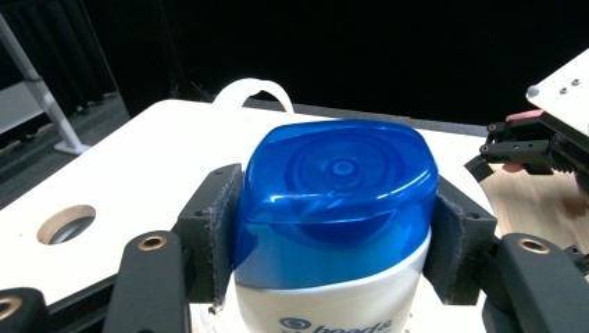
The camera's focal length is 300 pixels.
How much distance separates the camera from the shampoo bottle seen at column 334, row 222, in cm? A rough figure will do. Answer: Depth: 7 cm.
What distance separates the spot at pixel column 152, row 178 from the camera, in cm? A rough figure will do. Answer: The spot at pixel column 152, row 178 sits about 33 cm away.
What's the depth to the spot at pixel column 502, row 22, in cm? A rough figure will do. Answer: It's roughly 92 cm from the lens.
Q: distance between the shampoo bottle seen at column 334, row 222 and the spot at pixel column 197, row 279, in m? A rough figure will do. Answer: Just about 0.04 m.
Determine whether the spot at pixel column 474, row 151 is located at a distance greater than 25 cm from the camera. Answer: Yes.
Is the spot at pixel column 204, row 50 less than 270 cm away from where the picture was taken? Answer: Yes.
